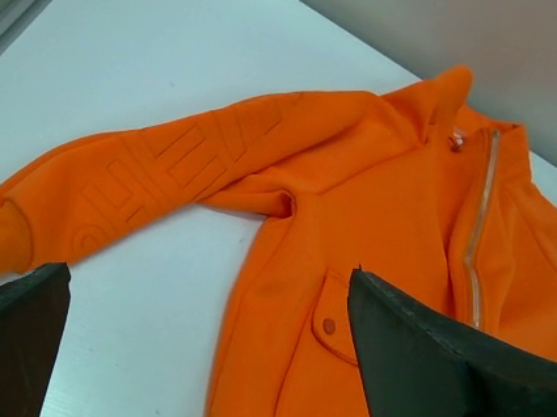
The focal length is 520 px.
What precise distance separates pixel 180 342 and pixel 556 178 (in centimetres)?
70.8

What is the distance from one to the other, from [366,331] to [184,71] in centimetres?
50.3

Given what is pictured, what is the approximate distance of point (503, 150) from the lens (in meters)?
0.77

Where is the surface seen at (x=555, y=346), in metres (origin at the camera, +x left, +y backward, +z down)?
(-0.323, -0.631, 0.163)

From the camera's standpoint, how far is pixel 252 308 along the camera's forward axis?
0.46m

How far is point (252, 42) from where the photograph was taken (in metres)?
0.67

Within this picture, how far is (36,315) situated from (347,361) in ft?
1.34

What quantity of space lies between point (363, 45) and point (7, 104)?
52.4 centimetres

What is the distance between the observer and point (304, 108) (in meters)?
0.57

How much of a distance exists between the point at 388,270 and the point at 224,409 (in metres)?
0.24

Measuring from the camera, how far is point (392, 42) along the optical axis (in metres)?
0.82

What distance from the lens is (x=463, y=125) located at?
792mm

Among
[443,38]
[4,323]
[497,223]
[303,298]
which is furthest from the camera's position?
[443,38]

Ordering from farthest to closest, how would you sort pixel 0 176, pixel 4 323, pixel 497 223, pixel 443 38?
1. pixel 443 38
2. pixel 497 223
3. pixel 0 176
4. pixel 4 323

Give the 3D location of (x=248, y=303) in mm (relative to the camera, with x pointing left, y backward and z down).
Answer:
(28, -462, 86)

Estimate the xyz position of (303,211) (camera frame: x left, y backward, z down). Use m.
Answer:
(-0.024, -0.518, 0.004)

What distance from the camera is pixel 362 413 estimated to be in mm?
474

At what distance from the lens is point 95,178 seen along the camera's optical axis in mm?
424

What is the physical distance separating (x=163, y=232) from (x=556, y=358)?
1.573ft

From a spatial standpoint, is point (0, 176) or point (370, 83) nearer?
point (0, 176)

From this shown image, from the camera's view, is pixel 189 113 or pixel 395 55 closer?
pixel 189 113

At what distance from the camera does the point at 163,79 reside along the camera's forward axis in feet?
1.83

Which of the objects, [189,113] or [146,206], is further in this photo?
[189,113]
